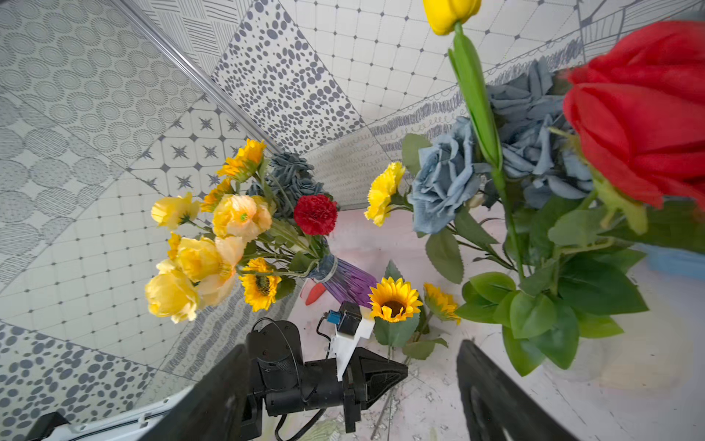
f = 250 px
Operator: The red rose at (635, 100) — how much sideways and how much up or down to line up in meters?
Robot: Right 0.120 m; up 0.082 m.
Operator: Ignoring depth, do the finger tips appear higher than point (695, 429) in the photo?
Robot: Yes.
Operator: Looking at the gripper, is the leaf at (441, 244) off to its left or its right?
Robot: Right.
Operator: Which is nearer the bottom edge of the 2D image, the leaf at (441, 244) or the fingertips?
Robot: The fingertips.
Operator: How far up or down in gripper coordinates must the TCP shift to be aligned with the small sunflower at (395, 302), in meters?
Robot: Down 0.159 m.
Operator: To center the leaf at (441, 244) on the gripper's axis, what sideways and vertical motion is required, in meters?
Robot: Right 0.082 m; down 0.033 m.
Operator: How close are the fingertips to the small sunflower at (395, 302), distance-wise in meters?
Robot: 0.253 m.
